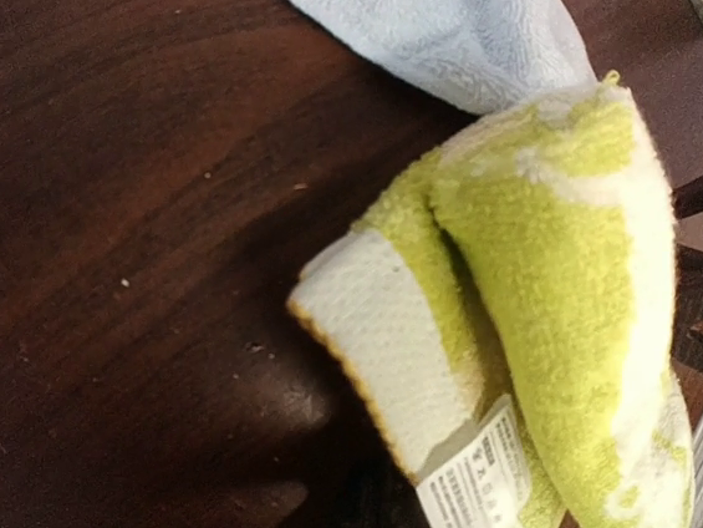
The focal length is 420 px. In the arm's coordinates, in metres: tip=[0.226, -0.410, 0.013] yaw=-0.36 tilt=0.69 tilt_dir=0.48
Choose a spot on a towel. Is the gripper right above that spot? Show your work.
Towel: pixel (503, 283)
Going straight down, the gripper lands at: (378, 481)
Gap right in the image: about 0.005 m
Gap up in the image: about 0.048 m
Image right, in the arm's axes = (cos(yaw), sin(yaw)) = (cos(-0.36), sin(-0.36)) = (0.936, -0.352)
Image up, in the arm's axes = (-sin(yaw), cos(yaw)) = (0.352, 0.936)
Move = gap right * image right + gap up * image up = 0.005 * (0.936, -0.352) + 0.048 * (0.352, 0.936) = (0.022, 0.043) m
Goal = tip + move = (0.226, -0.410) + (0.022, 0.043) = (0.248, -0.367) m
Distance to move = sqrt(0.022^2 + 0.043^2) = 0.048 m
Lined up (within 0.02 m)? 0.048 >= 0.02, so no
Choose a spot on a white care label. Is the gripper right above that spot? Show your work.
White care label: pixel (472, 497)
Going straight down, the gripper lands at: (378, 481)
Gap right in the image: about 0.008 m
Gap up in the image: about 0.005 m (measured in the arm's xy plane; from this camera angle, the point appears below the landing spot)
Image right, in the arm's axes = (cos(yaw), sin(yaw)) = (cos(-0.36), sin(-0.36)) = (0.936, -0.352)
Image up, in the arm's axes = (-sin(yaw), cos(yaw)) = (0.352, 0.936)
Move = gap right * image right + gap up * image up = 0.008 * (0.936, -0.352) + 0.005 * (0.352, 0.936) = (0.009, 0.002) m
Goal = tip + move = (0.226, -0.410) + (0.009, 0.002) = (0.235, -0.408) m
Distance to move = sqrt(0.009^2 + 0.002^2) = 0.009 m
Lined up (within 0.02 m)? 0.009 < 0.02, so yes
